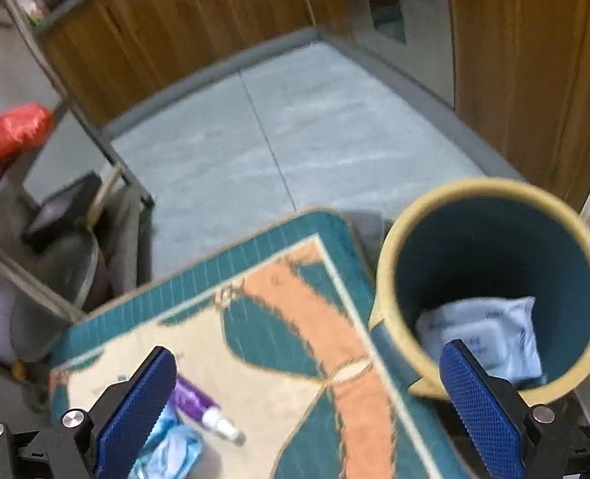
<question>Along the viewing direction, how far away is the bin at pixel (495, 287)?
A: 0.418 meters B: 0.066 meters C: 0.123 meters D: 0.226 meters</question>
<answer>A: 0.418 meters</answer>
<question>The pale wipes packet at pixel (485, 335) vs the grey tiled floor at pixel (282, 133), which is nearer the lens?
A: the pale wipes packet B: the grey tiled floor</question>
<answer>A: the pale wipes packet</answer>
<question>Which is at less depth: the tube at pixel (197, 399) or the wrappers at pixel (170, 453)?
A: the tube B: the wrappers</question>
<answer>B: the wrappers</answer>
